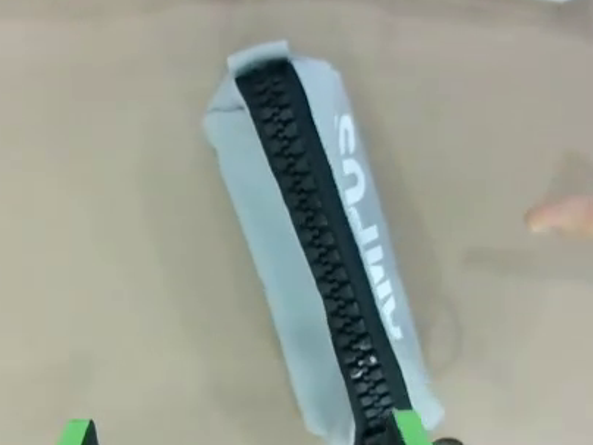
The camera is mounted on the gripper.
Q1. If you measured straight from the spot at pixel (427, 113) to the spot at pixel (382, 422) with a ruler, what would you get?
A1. Roughly 18.1 centimeters.

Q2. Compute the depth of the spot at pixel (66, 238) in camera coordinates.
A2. Close to 31.1 centimeters.

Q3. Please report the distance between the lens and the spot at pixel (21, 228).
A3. It's 31.0 centimeters away.

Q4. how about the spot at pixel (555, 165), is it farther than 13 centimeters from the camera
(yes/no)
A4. yes

